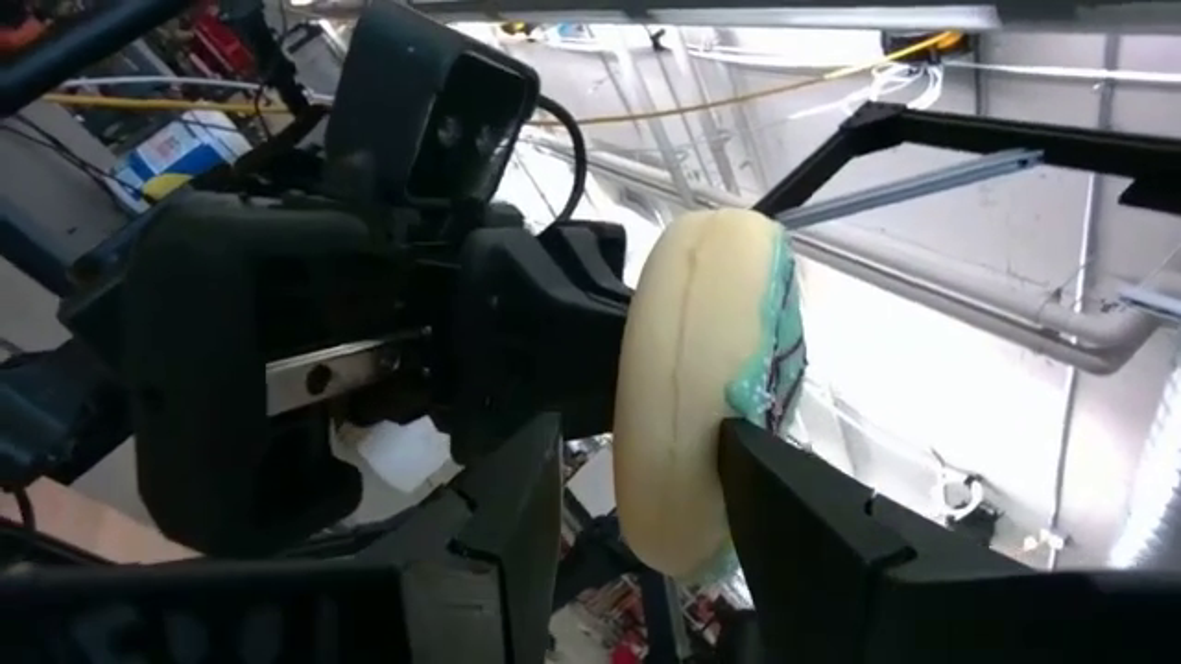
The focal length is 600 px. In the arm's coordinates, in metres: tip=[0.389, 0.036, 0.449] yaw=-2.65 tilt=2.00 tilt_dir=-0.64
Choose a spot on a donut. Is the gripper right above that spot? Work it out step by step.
Donut: at (692, 406)
Going straight down, the gripper lands at: (650, 442)
Gap right in the image ~ 0.002 m
Gap up in the image ~ -0.003 m
Image right, in the arm's axes = (cos(yaw), sin(yaw)) = (cos(-2.65), sin(-2.65)) = (-0.882, -0.472)
Image up, in the arm's axes = (-sin(yaw), cos(yaw)) = (0.472, -0.882)
Move = gap right * image right + gap up * image up = 0.002 * (-0.882, -0.472) + (-0.003) * (0.472, -0.882) = (-0.003, 0.002) m
Goal = tip + move = (0.389, 0.036) + (-0.003, 0.002) = (0.386, 0.038) m
Length of the move = sqrt((-0.003)**2 + 0.002**2) = 0.004 m
Lined up (within 0.02 m)? 0.004 < 0.02, so yes
